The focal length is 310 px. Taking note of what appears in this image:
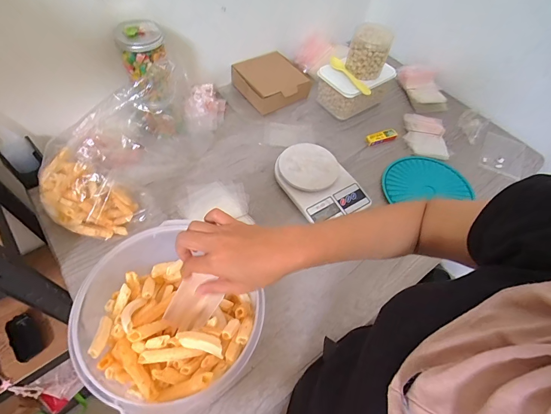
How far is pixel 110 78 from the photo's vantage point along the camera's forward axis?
2.133 ft

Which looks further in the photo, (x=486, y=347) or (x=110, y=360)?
(x=110, y=360)

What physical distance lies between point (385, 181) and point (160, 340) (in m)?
0.602

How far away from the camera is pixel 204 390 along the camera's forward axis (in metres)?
0.319

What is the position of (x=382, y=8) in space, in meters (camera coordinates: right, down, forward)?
(0.260, -0.481, 0.757)

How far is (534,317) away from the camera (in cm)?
19.7

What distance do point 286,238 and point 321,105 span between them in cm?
65.2

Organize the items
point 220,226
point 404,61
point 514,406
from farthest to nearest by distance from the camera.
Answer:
point 404,61, point 220,226, point 514,406

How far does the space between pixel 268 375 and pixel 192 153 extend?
475 mm

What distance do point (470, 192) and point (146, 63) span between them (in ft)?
2.575

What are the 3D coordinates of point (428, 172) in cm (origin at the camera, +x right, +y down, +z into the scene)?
(38.6, -8.7, 78.6)

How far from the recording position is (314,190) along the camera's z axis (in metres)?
0.687

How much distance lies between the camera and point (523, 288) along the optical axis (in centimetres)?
21.0

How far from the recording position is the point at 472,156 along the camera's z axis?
0.860m

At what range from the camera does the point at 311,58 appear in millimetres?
993

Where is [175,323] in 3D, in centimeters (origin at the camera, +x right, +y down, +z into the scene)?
(-13.5, 15.7, 42.0)

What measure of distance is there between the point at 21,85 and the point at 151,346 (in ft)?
1.861

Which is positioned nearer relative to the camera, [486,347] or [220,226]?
[486,347]

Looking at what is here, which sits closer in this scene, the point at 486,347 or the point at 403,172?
the point at 486,347

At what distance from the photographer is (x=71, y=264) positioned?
58.8cm

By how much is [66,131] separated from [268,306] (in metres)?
0.572

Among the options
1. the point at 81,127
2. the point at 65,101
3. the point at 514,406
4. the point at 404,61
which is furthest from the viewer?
the point at 404,61

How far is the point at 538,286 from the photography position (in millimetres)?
204
